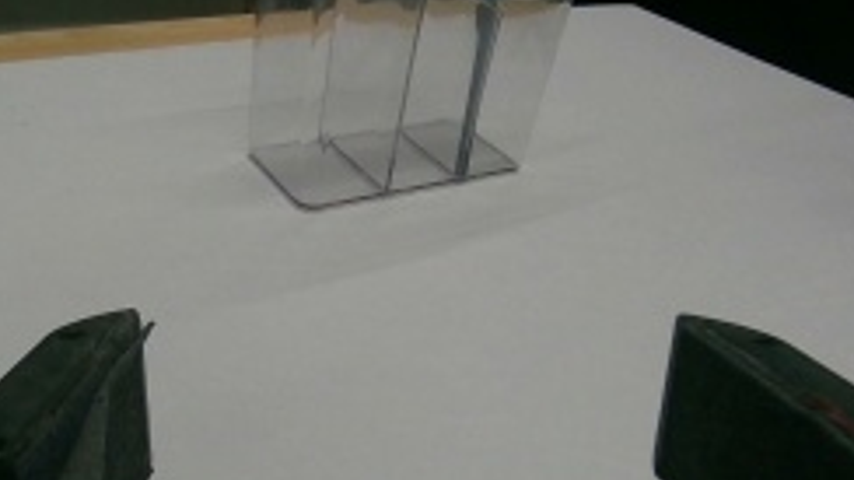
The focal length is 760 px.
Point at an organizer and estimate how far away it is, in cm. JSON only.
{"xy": [407, 19], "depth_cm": 29.4}
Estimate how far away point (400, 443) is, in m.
0.235
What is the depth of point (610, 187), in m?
0.387
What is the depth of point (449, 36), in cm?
30.8
